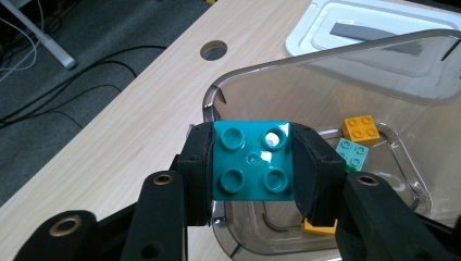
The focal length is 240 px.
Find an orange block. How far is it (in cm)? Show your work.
Position in the image: (362, 129)
Endpoints: (360, 115), (360, 144)
Size in the image = 144 - 115 = 29 px
Real size ≈ 3.7 cm
Distance from the camera = focal length * real size / size in the image = 240 * 3.7 / 29 = 30.6 cm
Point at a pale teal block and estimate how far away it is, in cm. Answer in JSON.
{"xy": [352, 156], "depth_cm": 26.9}
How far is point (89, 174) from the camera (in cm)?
34.4
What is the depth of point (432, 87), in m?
0.245
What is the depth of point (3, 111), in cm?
134.2
